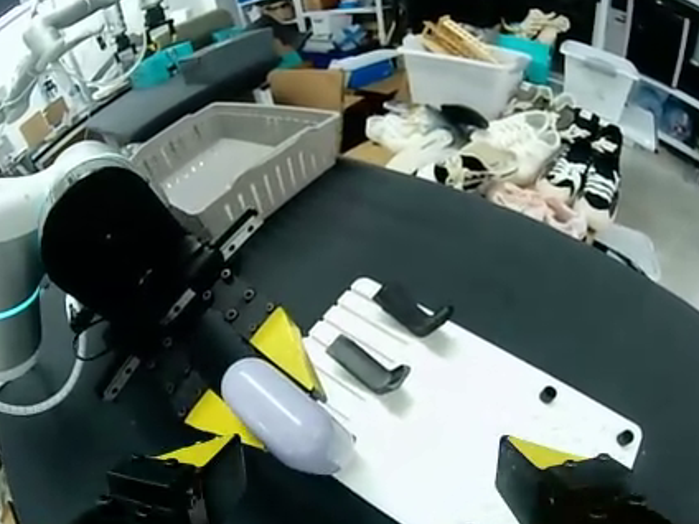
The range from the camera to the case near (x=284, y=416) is 100 mm.
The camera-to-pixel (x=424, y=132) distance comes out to 926 mm.
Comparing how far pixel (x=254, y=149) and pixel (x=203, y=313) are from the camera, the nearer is pixel (x=203, y=313).
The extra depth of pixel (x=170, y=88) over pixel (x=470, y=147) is 596 mm.
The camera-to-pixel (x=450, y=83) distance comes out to 1040 mm.
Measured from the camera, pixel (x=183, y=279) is 164 mm away.
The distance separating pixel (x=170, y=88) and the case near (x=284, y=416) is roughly 1691 mm.
